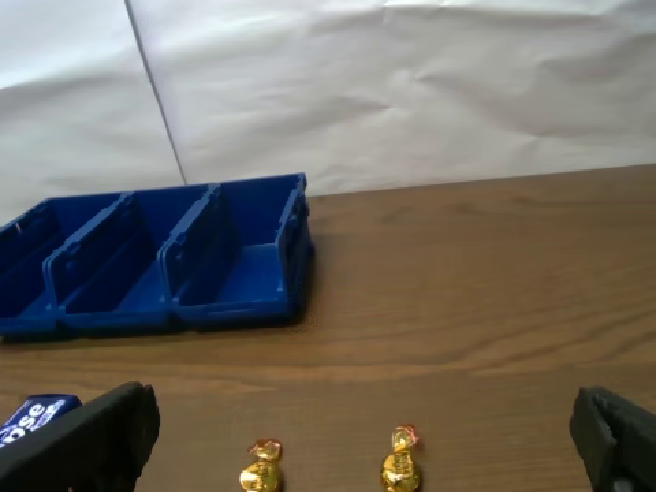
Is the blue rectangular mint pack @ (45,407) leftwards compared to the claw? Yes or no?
Yes.

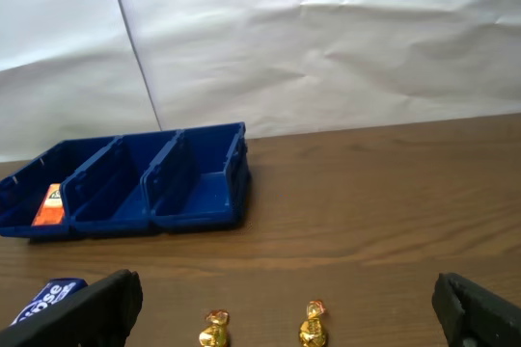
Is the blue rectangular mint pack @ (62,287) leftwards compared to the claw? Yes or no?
Yes.

